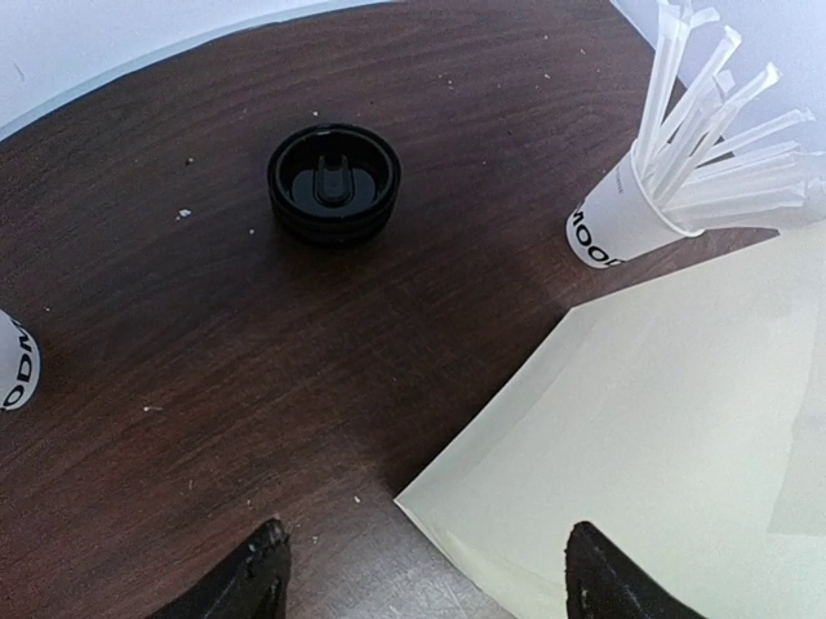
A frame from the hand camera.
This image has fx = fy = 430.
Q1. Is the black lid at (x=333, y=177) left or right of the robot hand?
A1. Left

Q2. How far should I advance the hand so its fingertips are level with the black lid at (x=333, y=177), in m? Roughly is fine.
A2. 0.24 meters

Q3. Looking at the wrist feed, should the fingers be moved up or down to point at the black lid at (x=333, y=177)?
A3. Up

